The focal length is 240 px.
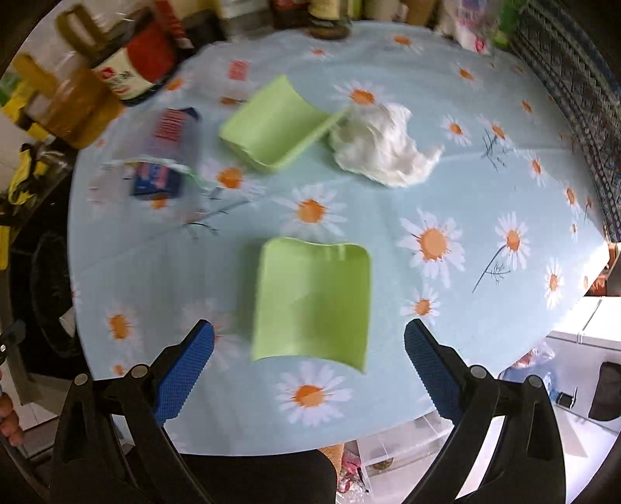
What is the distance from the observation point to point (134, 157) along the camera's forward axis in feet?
0.343

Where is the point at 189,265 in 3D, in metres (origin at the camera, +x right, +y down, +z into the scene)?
(-0.099, 0.007, 0.183)

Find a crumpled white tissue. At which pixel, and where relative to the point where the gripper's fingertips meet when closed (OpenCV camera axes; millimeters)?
[382,145], offset (49, -112, 13)

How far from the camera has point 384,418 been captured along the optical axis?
0.165m

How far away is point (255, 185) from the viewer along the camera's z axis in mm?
187

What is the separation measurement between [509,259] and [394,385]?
16.6 cm

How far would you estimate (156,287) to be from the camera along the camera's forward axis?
18.2 centimetres

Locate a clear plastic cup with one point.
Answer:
[161, 162]

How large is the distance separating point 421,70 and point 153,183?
0.318m

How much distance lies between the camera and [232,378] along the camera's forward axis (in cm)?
17.3

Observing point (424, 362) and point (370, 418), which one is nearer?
point (424, 362)

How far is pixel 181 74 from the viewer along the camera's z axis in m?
0.206

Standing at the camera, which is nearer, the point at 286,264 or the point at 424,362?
the point at 424,362

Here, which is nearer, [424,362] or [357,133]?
[424,362]

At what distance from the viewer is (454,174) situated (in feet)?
0.601

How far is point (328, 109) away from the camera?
19.2cm

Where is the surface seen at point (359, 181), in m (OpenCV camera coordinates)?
(0.043, -0.062, 0.184)

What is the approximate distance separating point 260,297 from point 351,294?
5.6 centimetres

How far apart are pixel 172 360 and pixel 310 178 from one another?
162mm
